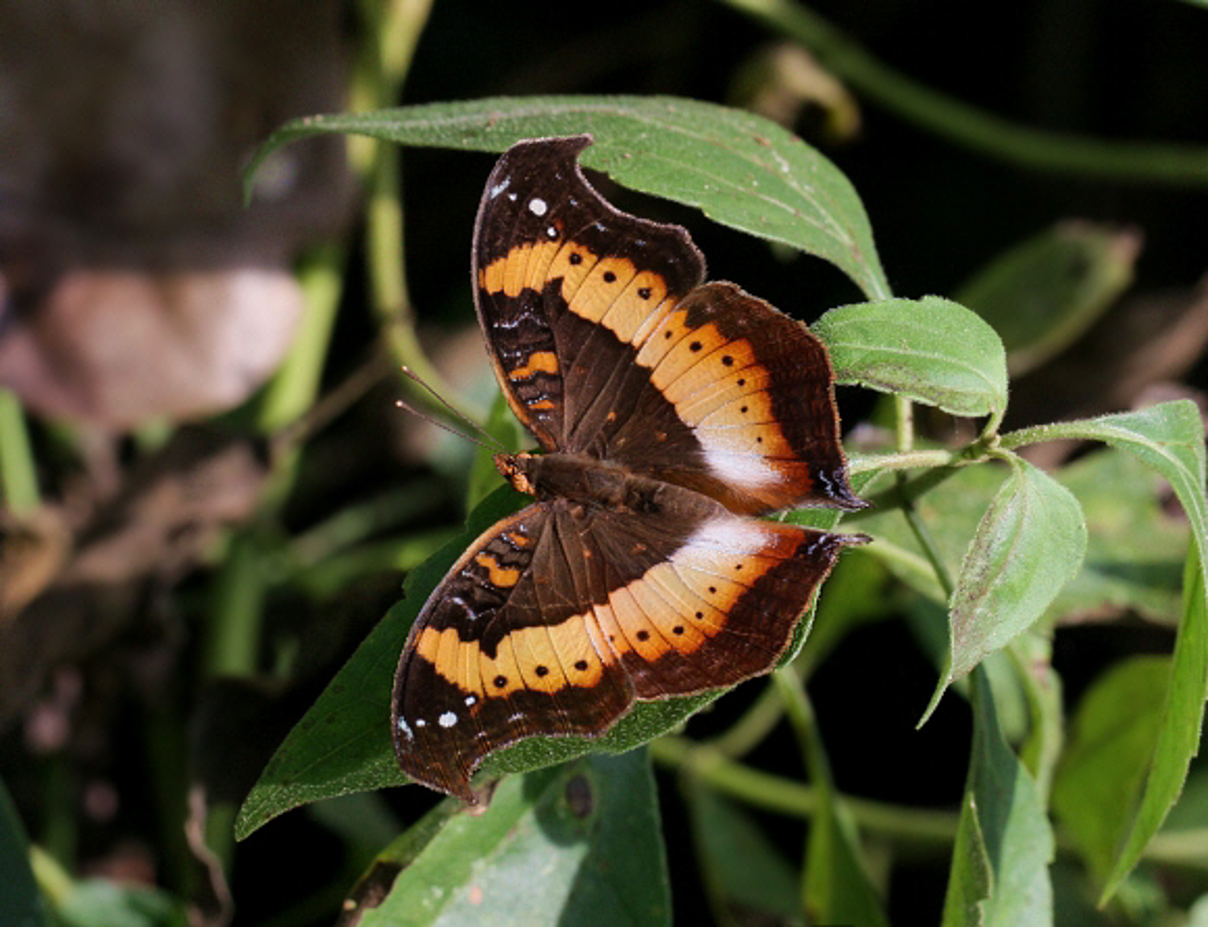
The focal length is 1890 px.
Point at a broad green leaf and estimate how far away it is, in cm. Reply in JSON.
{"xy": [655, 159], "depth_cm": 15.3}
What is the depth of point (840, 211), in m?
0.161
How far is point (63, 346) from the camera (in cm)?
21.0
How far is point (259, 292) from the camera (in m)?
0.219
